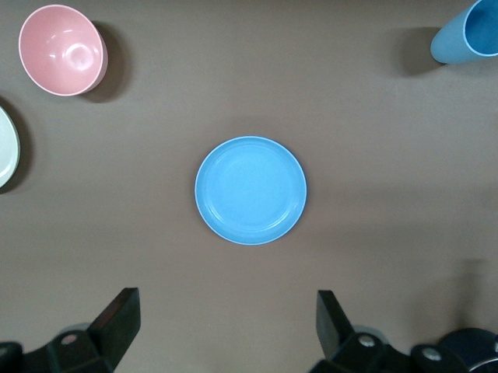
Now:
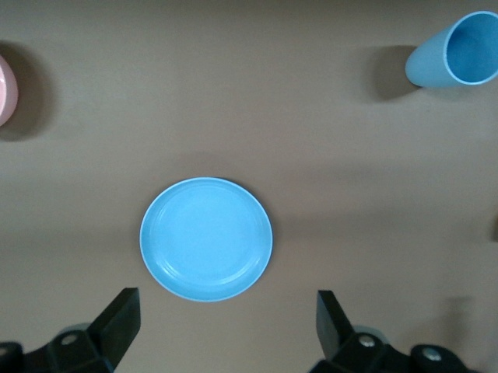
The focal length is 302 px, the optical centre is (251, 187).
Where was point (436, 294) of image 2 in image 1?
[452, 255]
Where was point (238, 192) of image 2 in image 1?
[279, 151]
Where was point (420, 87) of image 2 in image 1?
[444, 64]
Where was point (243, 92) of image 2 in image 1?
[287, 65]
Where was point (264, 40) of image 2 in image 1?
[307, 22]
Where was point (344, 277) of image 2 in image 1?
[367, 232]
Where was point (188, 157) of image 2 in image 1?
[238, 120]
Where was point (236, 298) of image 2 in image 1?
[272, 246]
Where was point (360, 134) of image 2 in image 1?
[387, 105]
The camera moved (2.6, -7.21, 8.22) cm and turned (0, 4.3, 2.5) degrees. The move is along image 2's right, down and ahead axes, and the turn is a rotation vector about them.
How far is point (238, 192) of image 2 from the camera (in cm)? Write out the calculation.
In image 1: (279, 151)
Lens distortion: small
With the camera's turn undone = (279, 151) rotated by (0, -4.3, -2.5) degrees = (255, 150)
Shift in y = 150 − 192 = -42 px
Pixels from centre = 150 − 187 = -37 px
Depth = (focal length × move down − pixels from centre × move ahead) ÷ shift = (302 × (-7.21) − (-37) × 8.22) ÷ (-42) = (-2177.42 − (-304.14)) ÷ (-42) = -1873.28 ÷ (-42) = 44.6 cm
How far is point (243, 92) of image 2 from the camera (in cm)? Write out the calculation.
In image 1: (287, 65)
Lens distortion: small
With the camera's turn undone = (287, 65) rotated by (0, -4.3, -2.5) degrees = (259, 65)
Shift in y = 65 − 92 = -27 px
Pixels from centre = 65 − 187 = -122 px
Depth = (focal length × move down − pixels from centre × move ahead) ÷ shift = (302 × (-7.21) − (-122) × 8.22) ÷ (-27) = (-2177.42 − (-1002.84)) ÷ (-27) = -1174.58 ÷ (-27) = 43.5 cm
